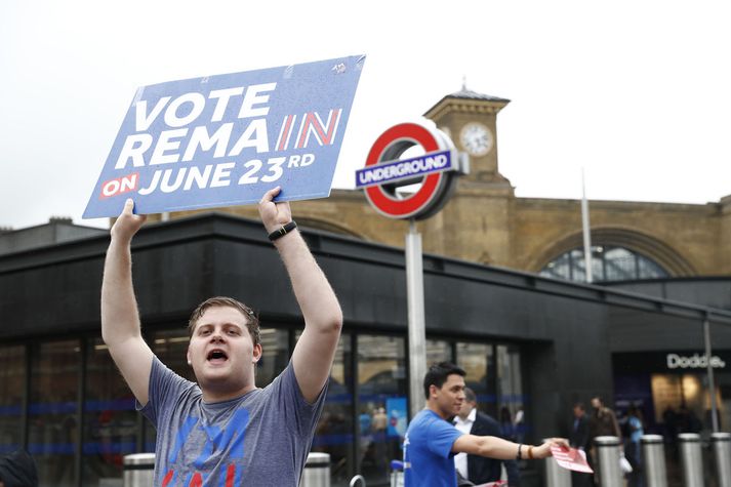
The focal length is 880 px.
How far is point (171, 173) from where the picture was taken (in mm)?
3070

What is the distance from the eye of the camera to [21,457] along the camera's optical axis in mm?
3980

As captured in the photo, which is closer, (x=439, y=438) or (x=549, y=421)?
(x=439, y=438)

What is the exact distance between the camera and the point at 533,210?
38.0m

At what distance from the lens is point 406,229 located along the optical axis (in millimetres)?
35844

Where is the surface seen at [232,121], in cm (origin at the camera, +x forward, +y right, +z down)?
(313, -47, -43)

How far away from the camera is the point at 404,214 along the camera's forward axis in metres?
11.4

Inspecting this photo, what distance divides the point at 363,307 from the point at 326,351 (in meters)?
10.6

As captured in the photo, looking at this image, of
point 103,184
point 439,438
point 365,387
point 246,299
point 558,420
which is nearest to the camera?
point 103,184

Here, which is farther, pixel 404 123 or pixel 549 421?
pixel 549 421

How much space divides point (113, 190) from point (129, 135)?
24 cm

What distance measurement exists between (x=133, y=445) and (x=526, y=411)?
8.00 m

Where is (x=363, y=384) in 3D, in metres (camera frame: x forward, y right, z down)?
(13.52, -0.03, 2.16)

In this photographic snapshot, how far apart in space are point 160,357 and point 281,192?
982 centimetres

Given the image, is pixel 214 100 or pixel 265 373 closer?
pixel 214 100

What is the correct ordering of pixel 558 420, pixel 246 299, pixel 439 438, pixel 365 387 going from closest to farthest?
pixel 439 438
pixel 246 299
pixel 365 387
pixel 558 420

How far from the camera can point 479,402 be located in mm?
15750

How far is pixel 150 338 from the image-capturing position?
12.2 metres

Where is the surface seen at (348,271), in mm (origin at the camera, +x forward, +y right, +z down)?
(13047, -257, 408)

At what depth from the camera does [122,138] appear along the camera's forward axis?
3311 mm

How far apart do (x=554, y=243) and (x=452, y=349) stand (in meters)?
23.7

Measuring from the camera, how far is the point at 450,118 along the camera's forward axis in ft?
119

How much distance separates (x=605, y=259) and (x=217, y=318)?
40636 millimetres
